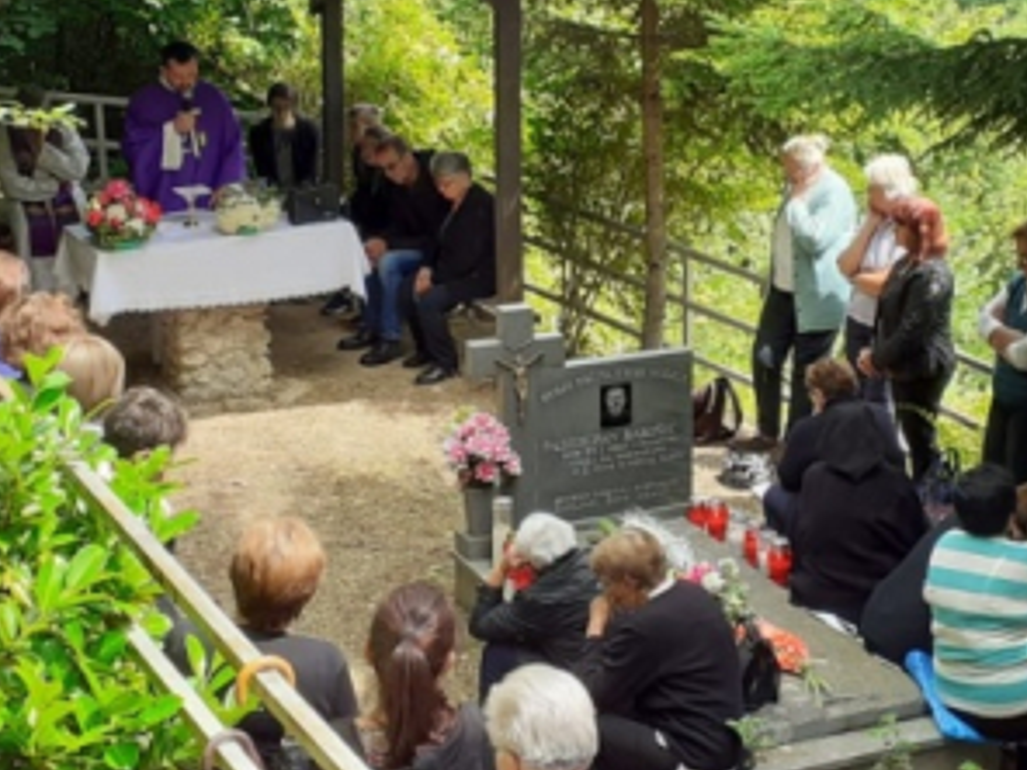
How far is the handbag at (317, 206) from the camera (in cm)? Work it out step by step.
Edge pixels: (284, 204), (343, 204)
Real size: about 39.3 cm
Size in the image = 343 - 284 = 59 px
Focal length: about 2000 px
Depth = focal length * real size / size in the image = 2000 * 39.3 / 59 = 1332.2 cm
